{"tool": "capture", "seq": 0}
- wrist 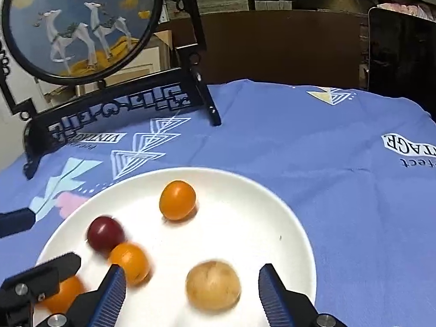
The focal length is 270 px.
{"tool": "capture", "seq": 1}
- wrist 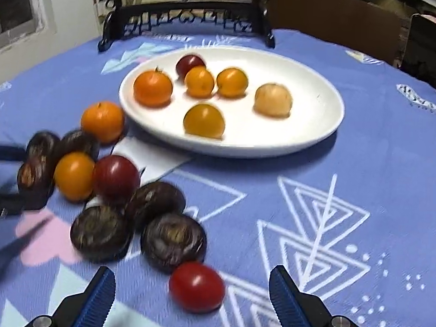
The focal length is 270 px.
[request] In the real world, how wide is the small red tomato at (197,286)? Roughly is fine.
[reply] The real width of the small red tomato at (197,286) is roughly 3 centimeters.
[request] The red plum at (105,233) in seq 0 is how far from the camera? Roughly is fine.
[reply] The camera sees the red plum at (105,233) in seq 0 at a depth of 24 centimeters.
